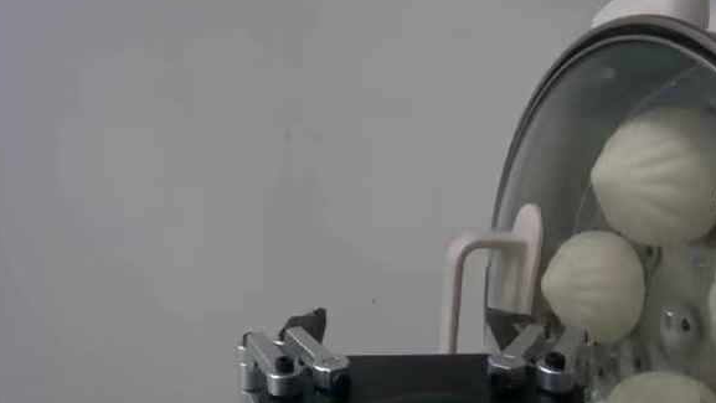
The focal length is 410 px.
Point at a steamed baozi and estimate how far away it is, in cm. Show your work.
Location: (664, 169)
Opposite edges: (636, 240), (690, 109)
Size in pixels = √((690 − 636)² + (240 − 109)²) = 142 px
Actual size ≈ 7.5 cm
Depth = focal length × actual size ÷ size in pixels = 410 × 7.5 ÷ 142 = 21.7 cm
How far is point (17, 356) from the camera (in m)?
0.559
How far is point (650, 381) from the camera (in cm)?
21.6
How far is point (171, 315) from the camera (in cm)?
56.2
